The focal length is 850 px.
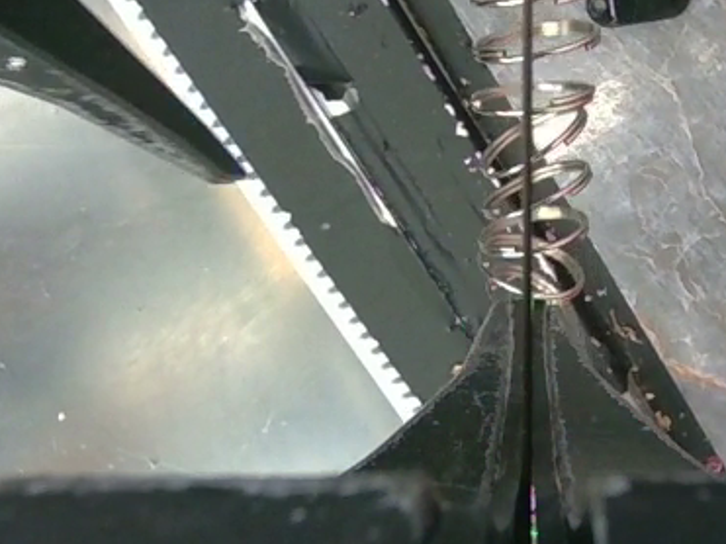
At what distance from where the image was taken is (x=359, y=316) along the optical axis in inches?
19.25

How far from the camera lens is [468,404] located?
0.325ft

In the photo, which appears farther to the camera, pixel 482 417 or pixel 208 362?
pixel 208 362

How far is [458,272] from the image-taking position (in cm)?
46.1

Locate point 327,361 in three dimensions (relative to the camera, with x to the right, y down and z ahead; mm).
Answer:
(-18, 51, 510)

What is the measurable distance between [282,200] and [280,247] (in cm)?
2.9

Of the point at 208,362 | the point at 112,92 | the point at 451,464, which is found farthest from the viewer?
the point at 208,362

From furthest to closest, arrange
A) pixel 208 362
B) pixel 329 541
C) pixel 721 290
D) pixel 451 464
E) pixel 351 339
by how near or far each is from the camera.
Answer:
pixel 208 362 > pixel 351 339 > pixel 721 290 > pixel 451 464 > pixel 329 541

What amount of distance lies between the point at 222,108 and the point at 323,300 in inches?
4.66

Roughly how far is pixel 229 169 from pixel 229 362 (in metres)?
0.337

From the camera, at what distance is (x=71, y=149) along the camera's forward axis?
0.505 m

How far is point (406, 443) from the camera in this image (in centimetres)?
9.0

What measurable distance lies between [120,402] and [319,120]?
237 millimetres

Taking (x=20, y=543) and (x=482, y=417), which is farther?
(x=482, y=417)

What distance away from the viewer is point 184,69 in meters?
0.460

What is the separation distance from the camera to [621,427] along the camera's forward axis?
0.290 feet

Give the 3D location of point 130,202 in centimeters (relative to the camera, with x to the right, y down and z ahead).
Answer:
(-12.6, -4.0, 50.7)

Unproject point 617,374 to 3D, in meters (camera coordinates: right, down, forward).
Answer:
(0.142, 0.058, 0.459)

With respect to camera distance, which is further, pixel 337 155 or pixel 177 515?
pixel 337 155

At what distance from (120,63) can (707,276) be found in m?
0.319

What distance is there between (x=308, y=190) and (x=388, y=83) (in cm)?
7.6

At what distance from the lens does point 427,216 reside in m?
0.452

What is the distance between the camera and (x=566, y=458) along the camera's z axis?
0.264 ft
